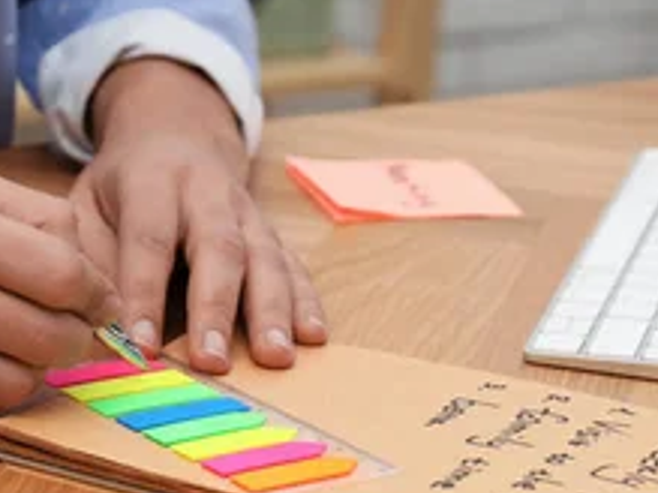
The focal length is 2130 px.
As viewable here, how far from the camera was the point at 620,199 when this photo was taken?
1.12 m

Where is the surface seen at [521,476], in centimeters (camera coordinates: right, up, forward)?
(7, -8, 73)

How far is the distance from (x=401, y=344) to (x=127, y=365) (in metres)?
0.13

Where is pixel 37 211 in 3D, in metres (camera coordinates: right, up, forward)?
(-0.12, 0.01, 0.87)

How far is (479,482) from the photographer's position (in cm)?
72

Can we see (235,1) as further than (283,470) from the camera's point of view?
Yes

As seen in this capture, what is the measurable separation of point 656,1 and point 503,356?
7.64 ft

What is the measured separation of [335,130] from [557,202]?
18cm

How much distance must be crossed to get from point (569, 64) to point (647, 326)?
224 cm

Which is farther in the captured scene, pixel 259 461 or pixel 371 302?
pixel 371 302

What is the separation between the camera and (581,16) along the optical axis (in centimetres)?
311

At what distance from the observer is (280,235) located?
104 cm

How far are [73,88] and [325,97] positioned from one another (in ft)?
6.10

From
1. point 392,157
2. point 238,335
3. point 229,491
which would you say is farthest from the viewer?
point 392,157

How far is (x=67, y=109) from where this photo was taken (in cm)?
116

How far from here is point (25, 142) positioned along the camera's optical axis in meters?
1.22

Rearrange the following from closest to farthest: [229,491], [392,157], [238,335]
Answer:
[229,491] < [238,335] < [392,157]

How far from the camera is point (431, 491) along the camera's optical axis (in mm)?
712

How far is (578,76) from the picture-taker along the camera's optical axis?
10.3 ft

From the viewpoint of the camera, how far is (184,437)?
745 mm

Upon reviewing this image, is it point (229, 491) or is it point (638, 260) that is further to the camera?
point (638, 260)

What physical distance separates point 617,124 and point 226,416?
22.9 inches

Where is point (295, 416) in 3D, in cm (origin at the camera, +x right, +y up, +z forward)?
(-1, -6, 78)
